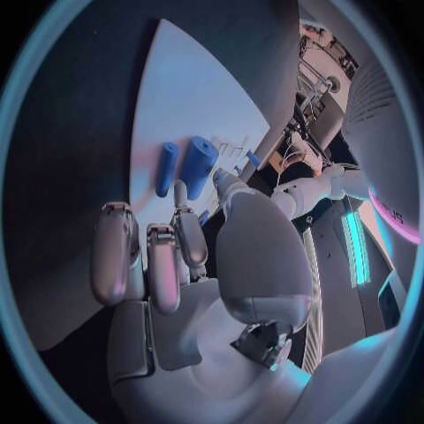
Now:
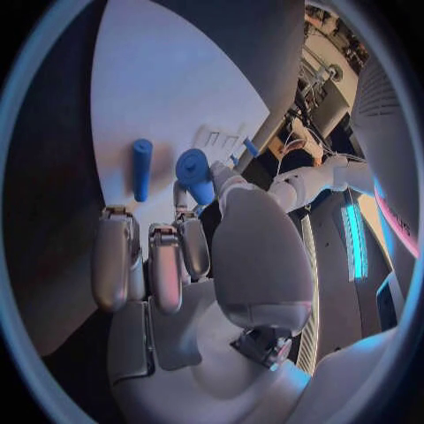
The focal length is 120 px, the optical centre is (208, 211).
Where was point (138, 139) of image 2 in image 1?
[165, 142]
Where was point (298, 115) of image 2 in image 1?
[297, 129]
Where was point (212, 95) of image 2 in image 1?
[223, 112]
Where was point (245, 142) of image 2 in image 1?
[248, 154]
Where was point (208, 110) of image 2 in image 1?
[219, 125]
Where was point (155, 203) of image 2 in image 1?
[168, 204]
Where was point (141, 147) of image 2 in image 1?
[170, 147]
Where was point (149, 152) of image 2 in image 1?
[176, 152]
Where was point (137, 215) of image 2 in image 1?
[152, 213]
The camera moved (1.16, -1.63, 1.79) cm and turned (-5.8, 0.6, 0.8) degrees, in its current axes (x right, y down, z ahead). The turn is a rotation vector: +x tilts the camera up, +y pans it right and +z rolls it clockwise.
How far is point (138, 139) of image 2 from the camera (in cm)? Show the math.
Same point in image 1: (165, 142)
Lens distortion: too large to triangulate
Depth ~ 7.5 cm
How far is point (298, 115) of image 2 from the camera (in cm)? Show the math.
Same point in image 1: (297, 129)
Lens distortion: too large to triangulate
Depth ~ 54.2 cm
